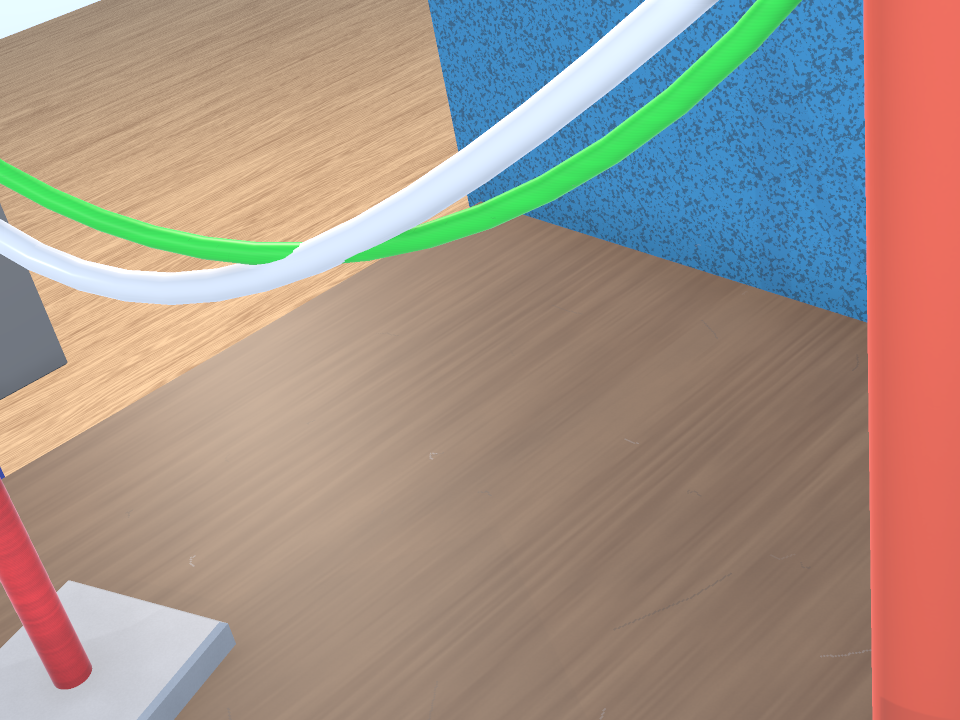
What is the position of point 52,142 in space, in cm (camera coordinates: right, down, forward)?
(-121.5, -61.8, 359.3)

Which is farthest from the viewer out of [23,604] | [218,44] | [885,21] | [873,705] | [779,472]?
[218,44]

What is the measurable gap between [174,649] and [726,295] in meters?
0.321

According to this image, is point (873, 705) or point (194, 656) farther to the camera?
point (194, 656)

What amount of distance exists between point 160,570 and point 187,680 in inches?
3.21

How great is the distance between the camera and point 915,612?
0.246 metres

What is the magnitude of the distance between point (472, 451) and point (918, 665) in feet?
1.061

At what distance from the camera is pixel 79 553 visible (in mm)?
552

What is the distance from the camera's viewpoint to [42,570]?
44.0 centimetres

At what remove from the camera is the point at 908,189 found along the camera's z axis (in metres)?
0.199

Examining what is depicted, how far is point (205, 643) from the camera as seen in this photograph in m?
0.470

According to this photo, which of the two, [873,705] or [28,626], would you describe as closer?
[873,705]

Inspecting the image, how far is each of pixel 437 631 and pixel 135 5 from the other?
4.619 metres

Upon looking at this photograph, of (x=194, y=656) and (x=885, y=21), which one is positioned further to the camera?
(x=194, y=656)

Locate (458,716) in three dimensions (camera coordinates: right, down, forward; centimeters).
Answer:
(-0.7, 12.3, 43.7)

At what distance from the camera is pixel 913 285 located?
0.207 metres

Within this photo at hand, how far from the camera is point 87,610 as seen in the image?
0.496 metres

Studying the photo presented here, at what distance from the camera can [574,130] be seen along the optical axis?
678mm

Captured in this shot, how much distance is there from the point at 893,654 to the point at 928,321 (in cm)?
8.3

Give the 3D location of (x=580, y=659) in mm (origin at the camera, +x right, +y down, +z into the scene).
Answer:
(36, 106, 449)

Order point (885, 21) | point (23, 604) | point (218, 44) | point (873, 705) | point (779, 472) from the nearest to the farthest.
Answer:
point (885, 21)
point (873, 705)
point (23, 604)
point (779, 472)
point (218, 44)

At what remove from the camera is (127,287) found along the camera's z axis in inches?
12.50

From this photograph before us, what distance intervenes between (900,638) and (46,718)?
31.8cm
